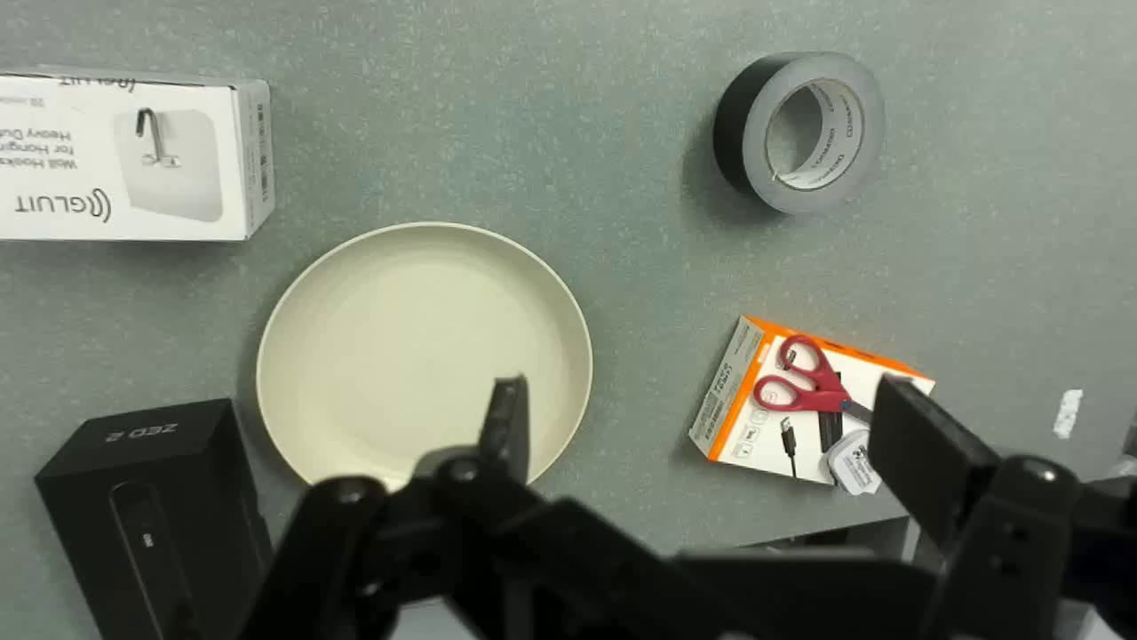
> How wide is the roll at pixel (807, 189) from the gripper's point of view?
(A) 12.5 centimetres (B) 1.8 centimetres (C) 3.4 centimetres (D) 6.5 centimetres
A
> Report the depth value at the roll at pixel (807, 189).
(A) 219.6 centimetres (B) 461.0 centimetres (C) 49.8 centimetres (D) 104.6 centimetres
C
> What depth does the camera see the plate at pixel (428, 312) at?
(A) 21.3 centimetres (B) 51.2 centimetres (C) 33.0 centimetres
B
